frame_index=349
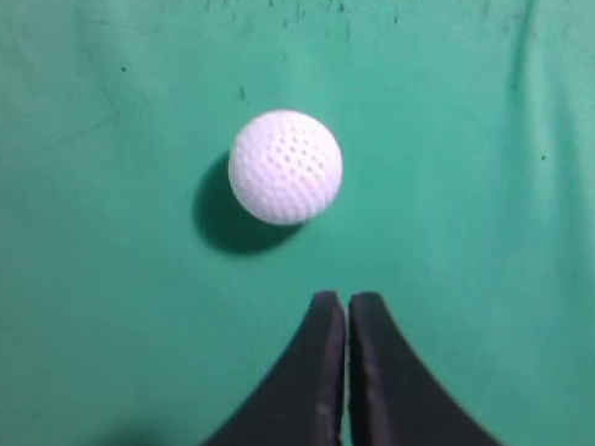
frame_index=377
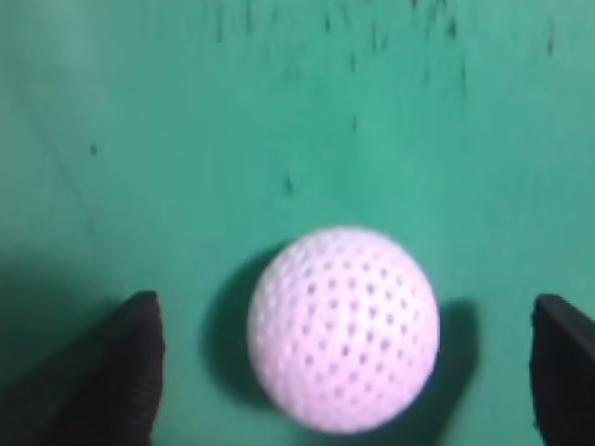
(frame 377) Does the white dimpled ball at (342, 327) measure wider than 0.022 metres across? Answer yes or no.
yes
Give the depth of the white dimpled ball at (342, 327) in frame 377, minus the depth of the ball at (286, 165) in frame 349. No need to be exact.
-0.08 metres
